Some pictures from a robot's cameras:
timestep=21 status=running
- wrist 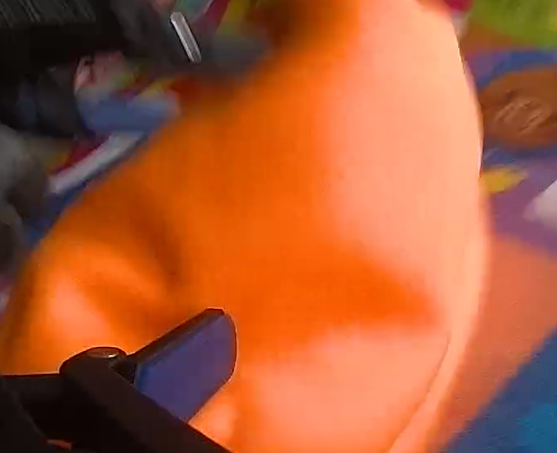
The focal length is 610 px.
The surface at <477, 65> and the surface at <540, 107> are 76 mm apart.
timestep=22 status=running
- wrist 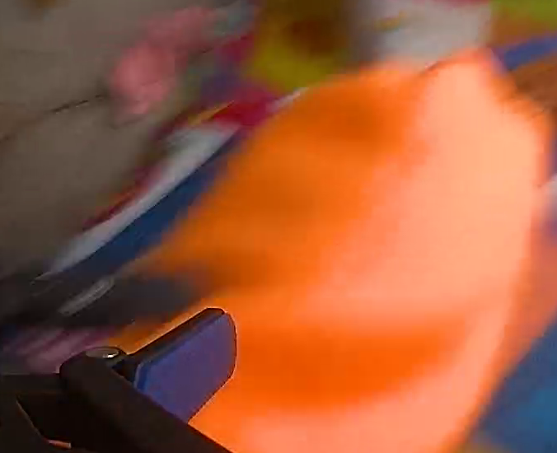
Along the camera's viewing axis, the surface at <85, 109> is 1396 mm out.
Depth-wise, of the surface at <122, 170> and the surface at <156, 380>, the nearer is the surface at <156, 380>.
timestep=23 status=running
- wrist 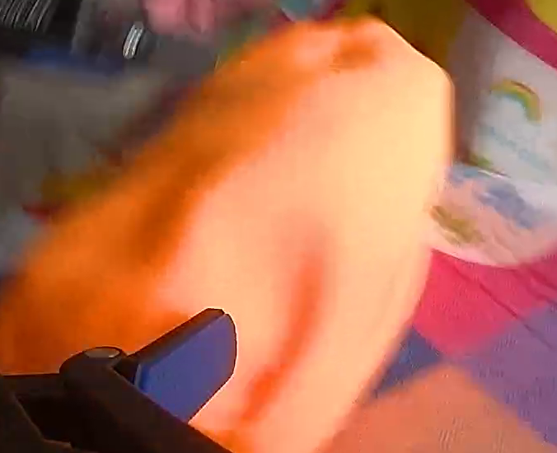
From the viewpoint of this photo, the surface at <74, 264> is 185 mm away.
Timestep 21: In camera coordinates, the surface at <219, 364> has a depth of 125 mm.
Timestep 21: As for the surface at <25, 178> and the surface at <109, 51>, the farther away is the surface at <25, 178>.
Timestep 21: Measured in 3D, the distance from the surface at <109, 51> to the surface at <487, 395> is 171 mm.
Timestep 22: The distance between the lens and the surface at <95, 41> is 1639 mm.
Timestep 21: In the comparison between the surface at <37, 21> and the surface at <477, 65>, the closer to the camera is the surface at <37, 21>.
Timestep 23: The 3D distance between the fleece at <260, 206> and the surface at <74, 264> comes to 62 mm.
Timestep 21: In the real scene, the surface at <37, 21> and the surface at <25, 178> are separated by 71 mm, point to point.
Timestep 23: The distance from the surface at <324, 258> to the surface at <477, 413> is 84 mm.
